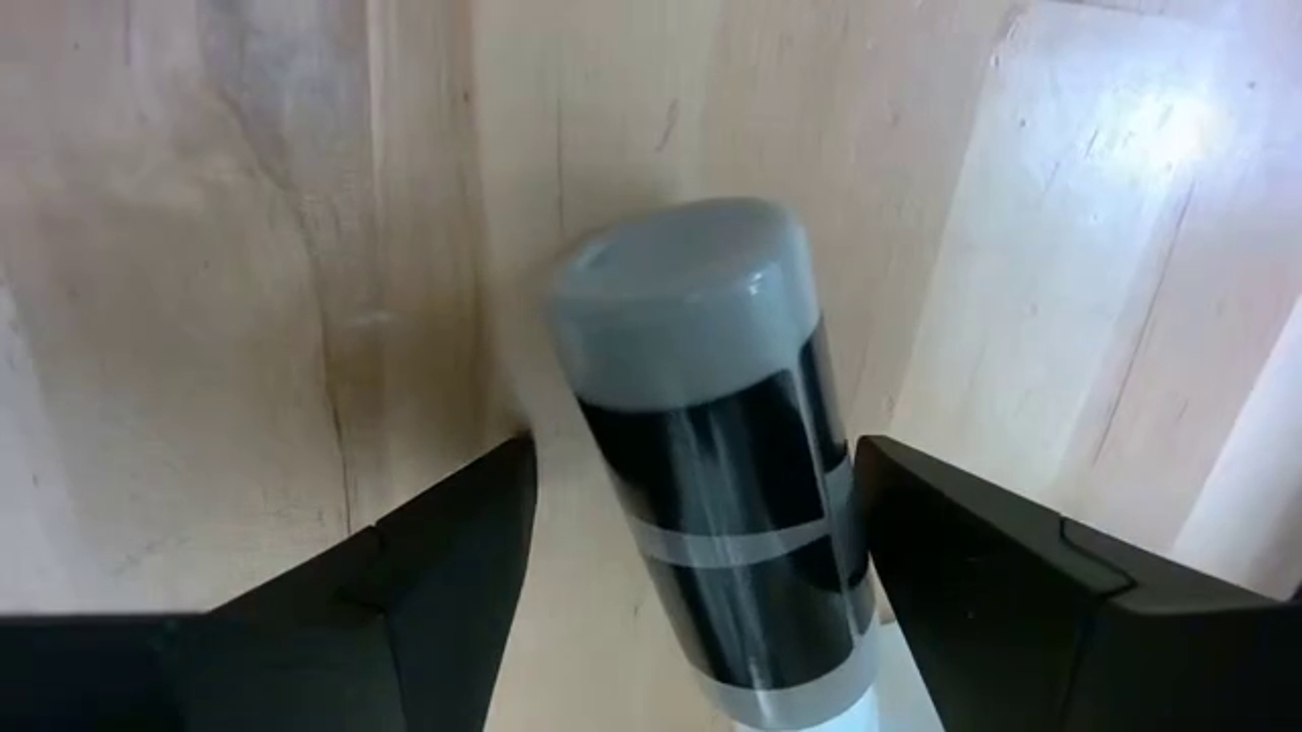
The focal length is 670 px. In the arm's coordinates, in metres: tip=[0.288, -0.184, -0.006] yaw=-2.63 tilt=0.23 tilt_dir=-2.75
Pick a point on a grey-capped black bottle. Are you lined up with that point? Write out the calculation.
Grey-capped black bottle: pixel (711, 489)
Where the gripper would land: (715, 476)
Error right in the image ≈ -0.009 m
Error up in the image ≈ 0.014 m
Image right, in the arm's axes = (cos(yaw), sin(yaw)) = (cos(-2.63), sin(-2.63)) = (-0.872, -0.490)
Image up, in the arm's axes = (-sin(yaw), cos(yaw)) = (0.490, -0.872)
Move = error right · image right + error up · image up = -0.009 · (-0.872, -0.490) + 0.014 · (0.490, -0.872) = (0.015, -0.008) m
Target = tip + move = (0.288, -0.184) + (0.015, -0.008) = (0.303, -0.192) m
Length of the move = √(0.015² + (-0.008)²) = 0.017 m
Lined up (within 0.02 m)? 0.017 < 0.02, so yes
